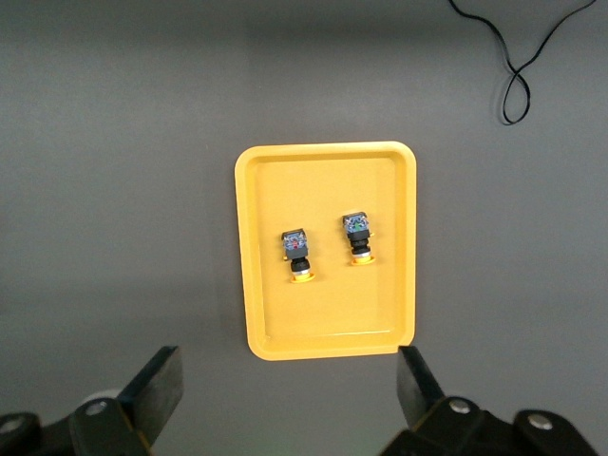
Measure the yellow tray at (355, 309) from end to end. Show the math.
True size ≈ 33.0 cm
Edge pixels: (324, 145), (332, 356)
Size in pixels = √((332 − 324)² + (356 − 145)²) = 211 px
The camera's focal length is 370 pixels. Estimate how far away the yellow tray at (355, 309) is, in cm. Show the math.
Distance = focal length × true size / size in pixels = 370 × 33.0 / 211 = 57.9 cm
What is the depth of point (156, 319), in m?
0.595
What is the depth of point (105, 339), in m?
0.598
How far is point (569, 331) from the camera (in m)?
0.623
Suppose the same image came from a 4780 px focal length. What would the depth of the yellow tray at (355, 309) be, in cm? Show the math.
Distance = focal length × true size / size in pixels = 4780 × 33.0 / 211 = 747.6 cm
